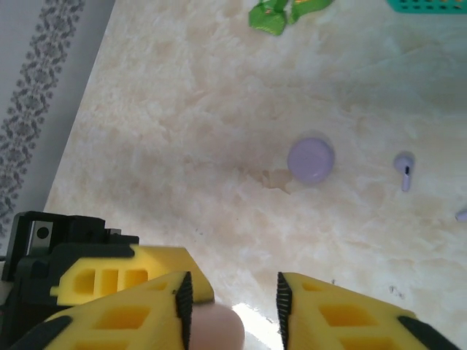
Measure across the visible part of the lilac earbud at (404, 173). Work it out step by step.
Real size ≈ 3.8 cm
Edge pixels: (404, 152), (404, 191)
Apparent size = 191 - 152 = 39 px
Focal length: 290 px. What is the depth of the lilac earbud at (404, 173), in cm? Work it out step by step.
Distance from the camera = focal length * real size / apparent size = 290 * 3.8 / 39 = 28.3 cm
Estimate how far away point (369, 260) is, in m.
0.273
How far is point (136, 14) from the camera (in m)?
0.570
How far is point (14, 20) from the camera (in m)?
0.549
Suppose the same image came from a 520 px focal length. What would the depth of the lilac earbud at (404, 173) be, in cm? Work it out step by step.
Distance from the camera = focal length * real size / apparent size = 520 * 3.8 / 39 = 50.7 cm
